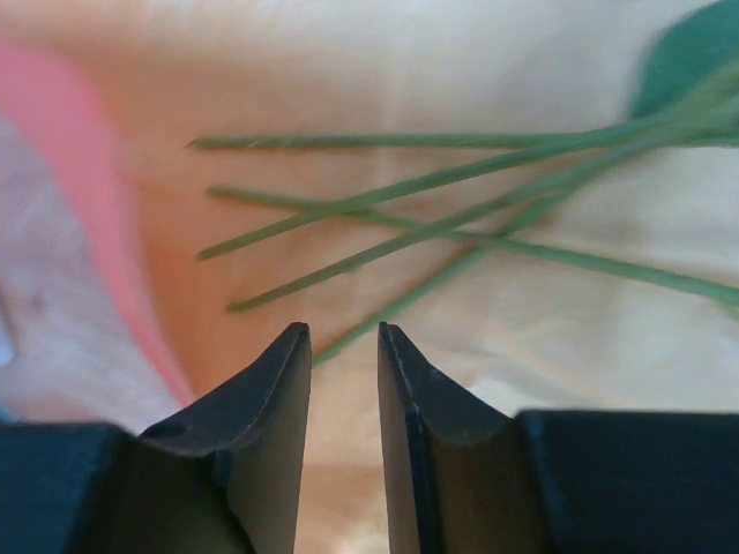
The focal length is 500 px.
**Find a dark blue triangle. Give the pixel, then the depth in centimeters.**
Dark blue triangle not found

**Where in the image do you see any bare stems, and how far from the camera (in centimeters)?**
462,219, 18.1 cm

